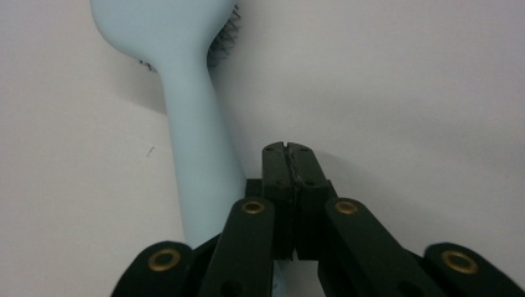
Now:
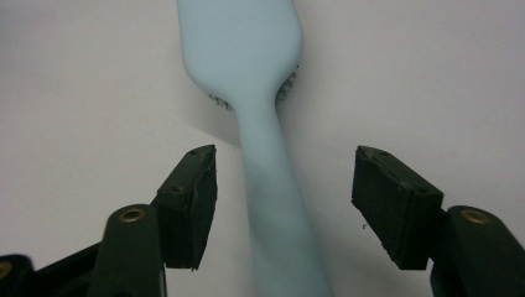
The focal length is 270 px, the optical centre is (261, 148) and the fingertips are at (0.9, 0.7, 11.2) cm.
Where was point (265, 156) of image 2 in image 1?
[192, 118]
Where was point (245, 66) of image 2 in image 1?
[166, 18]
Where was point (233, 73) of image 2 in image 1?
[152, 28]
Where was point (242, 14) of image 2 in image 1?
out of view
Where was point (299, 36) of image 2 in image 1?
out of view
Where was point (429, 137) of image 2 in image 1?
[389, 87]
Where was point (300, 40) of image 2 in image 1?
out of view
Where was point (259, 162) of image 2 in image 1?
[185, 125]
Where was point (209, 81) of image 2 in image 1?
[126, 40]
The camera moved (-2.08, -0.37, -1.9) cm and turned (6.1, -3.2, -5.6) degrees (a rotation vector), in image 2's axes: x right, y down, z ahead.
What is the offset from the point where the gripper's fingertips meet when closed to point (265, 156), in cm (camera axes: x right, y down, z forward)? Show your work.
Match in image 1: (192, 118)
Lens distortion: small
Corrected for the turn = (192, 118) rotated by (-6.1, 3.2, 5.6) degrees = (210, 141)
Shift in x = 210 - 265 = -55 px
Pixels from centre = 210 - 261 = -51 px
Depth = (focal length · move right - pixels from centre · move ahead) / shift = (270 · (-2.08) - (-51) · (-1.9)) / (-55) = (-561.6 - 96.9) / (-55) = -658.5 / (-55) = 12.0 cm
Right of the camera = (x - centre x) · depth / focal length = (265 - 261) · 12.0 / 270 = 0.2 cm
Down from the camera = (y - centre y) · depth / focal length = (156 - 148) · 12.0 / 270 = 0.4 cm
Offset = (right, down, depth) - fingertips = (0.2, 0.4, 12.0) - (0.9, 0.7, 11.2) = (-0.7, -0.3, 0.8) cm
Between the fingers? maybe
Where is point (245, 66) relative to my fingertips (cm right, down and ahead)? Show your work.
Match in image 1: (166, 18)
Lens distortion: small
Corrected for the turn = (166, 18) rotated by (-6.1, 3.2, 5.6) degrees = (197, 46)
Shift in x = 197 - 245 = -48 px
Pixels from centre = 197 - 261 = -64 px
Depth = (focal length · move right - pixels from centre · move ahead) / shift = (270 · (-2.08) - (-64) · (-1.9)) / (-48) = (-561.6 - 121.6) / (-48) = -683.2 / (-48) = 14.2 cm
Right of the camera = (x - centre x) · depth / focal length = (245 - 261) · 14.2 / 270 = -0.8 cm
Down from the camera = (y - centre y) · depth / focal length = (66 - 148) · 14.2 / 270 = -4.3 cm
Offset = (right, down, depth) - fingertips = (-0.8, -4.3, 14.2) - (0.9, 0.7, 11.2) = (-1.7, -5.0, 3.0) cm
Between the fingers? no
